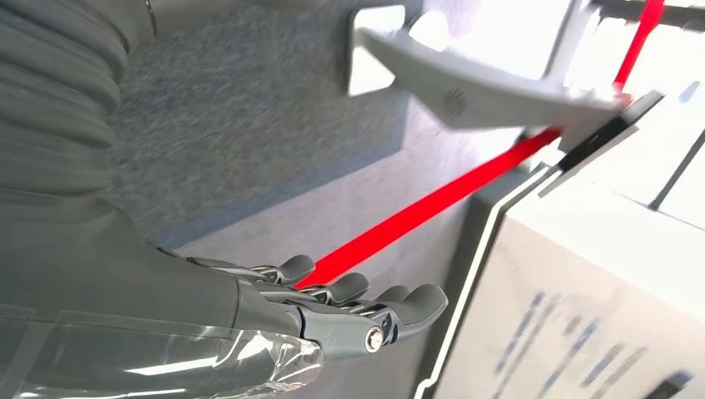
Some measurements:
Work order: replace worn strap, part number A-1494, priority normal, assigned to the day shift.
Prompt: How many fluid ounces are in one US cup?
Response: 8 fluid ounces

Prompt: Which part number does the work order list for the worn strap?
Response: The work order lists part number A-1494.

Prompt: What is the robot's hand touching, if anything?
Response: Apparently a red strap, at its fingertips

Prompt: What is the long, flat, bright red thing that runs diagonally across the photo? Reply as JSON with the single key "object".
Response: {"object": "strap"}

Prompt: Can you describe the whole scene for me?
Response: A dark grey robotic hand reaches in from the left, with a red band running diagonally from its fingers towards the upper right. A pale grey curved piece is near the top, and a white box-like object with blue and grey markings is at the lower right. Behind them are a grey textured surface and a smoother, lighter one.

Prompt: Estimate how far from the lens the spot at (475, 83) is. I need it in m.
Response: Close to 1.12 metres.

